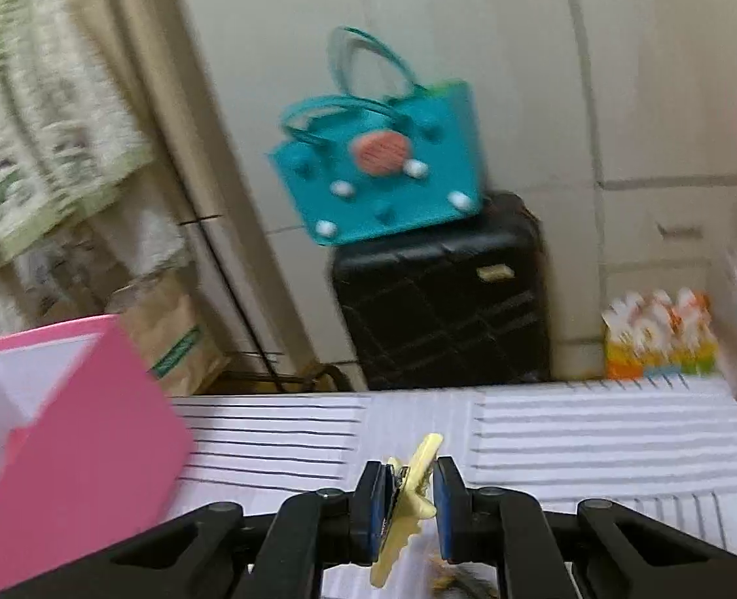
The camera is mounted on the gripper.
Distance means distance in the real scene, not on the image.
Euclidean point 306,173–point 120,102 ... 574 mm.
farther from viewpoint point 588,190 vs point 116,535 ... Point 588,190.
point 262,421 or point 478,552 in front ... Point 478,552.
